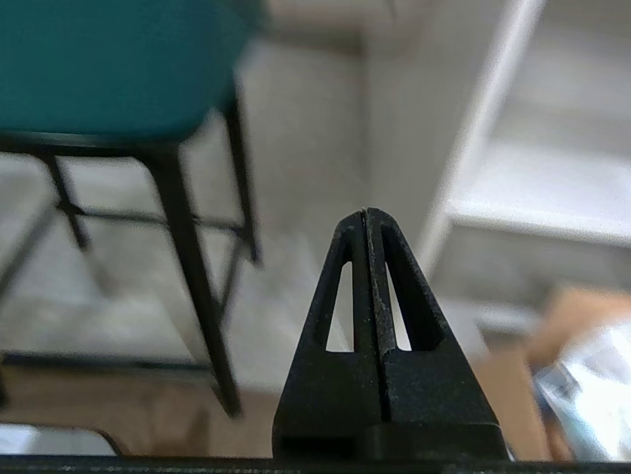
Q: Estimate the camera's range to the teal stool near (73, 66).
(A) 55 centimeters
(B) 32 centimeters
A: B
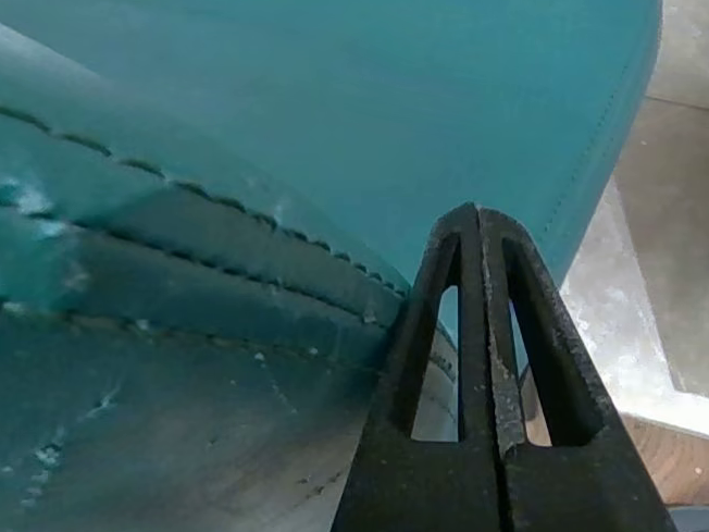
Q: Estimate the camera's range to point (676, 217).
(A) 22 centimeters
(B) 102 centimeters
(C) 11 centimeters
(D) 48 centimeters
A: B
